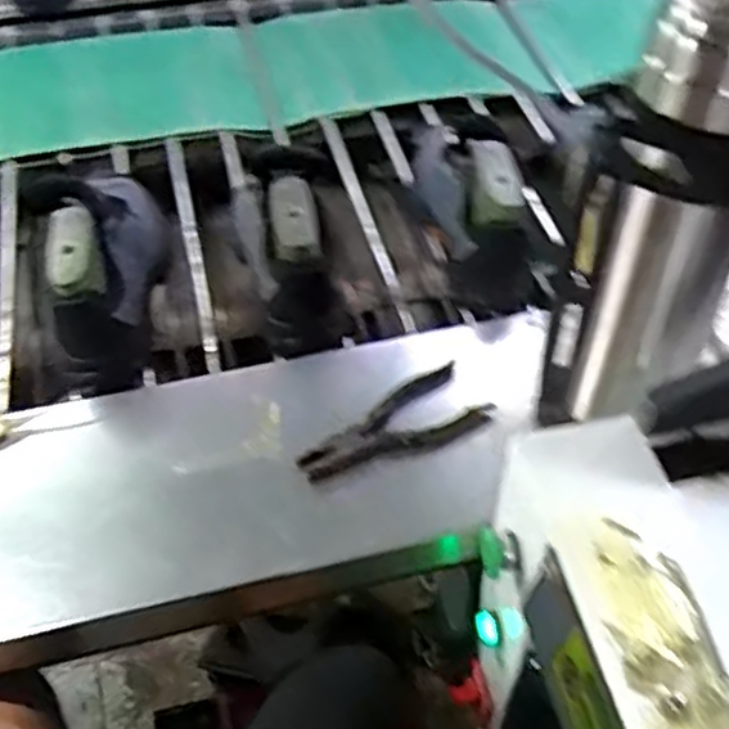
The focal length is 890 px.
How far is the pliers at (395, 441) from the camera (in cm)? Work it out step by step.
Opposite edges: (309, 482), (488, 406)
Physical span parallel to the image plane ≈ 18.0 cm
Span in the image = √((488 − 309)² + (482 − 406)²) = 194 px
Distance from the camera = focal length × physical span / span in the image = 890 × 18.0 / 194 = 82.6 cm
